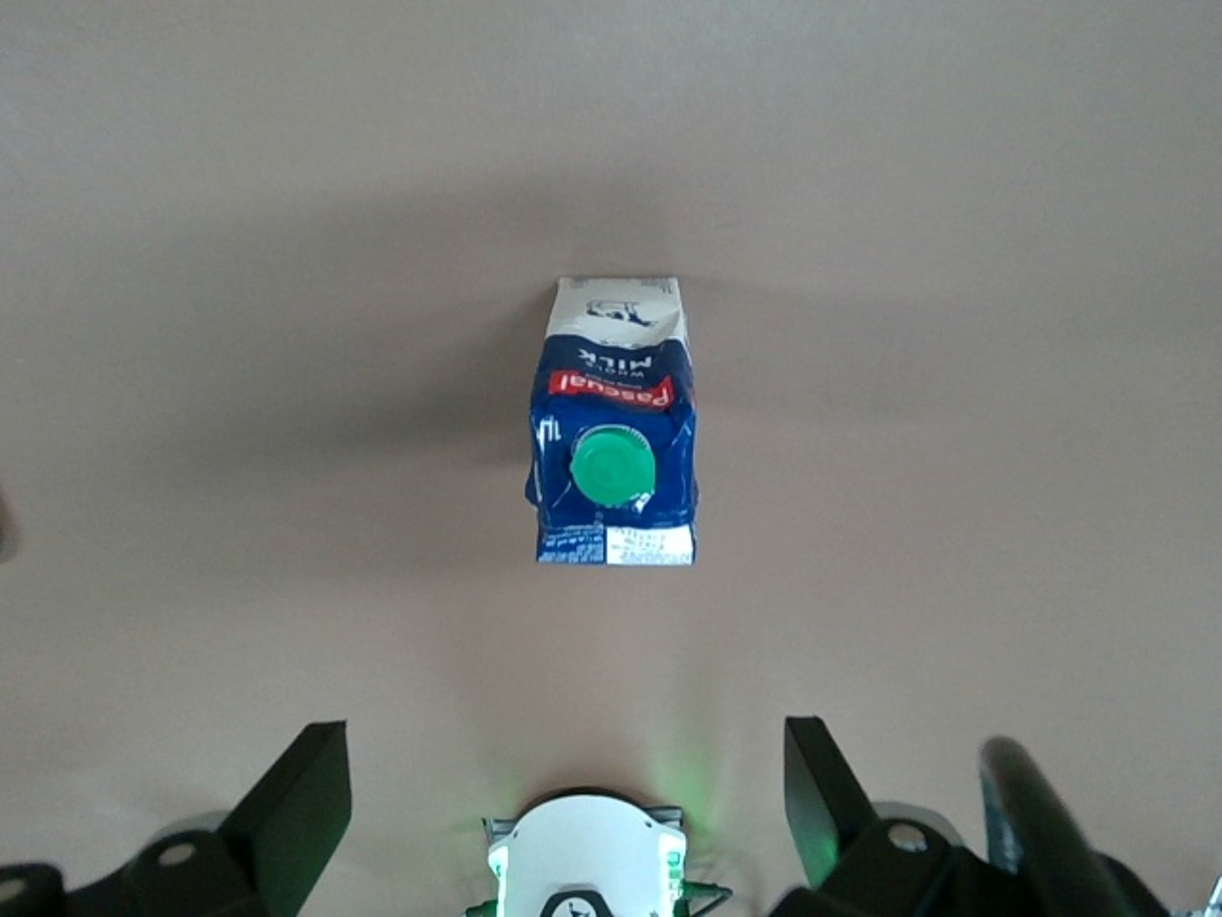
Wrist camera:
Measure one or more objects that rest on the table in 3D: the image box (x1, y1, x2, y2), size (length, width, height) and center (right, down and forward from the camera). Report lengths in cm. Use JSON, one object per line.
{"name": "blue milk carton", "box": [527, 277, 697, 565], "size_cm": [8.7, 7.1, 20.2], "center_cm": [0.2, -3.6, 39.2]}

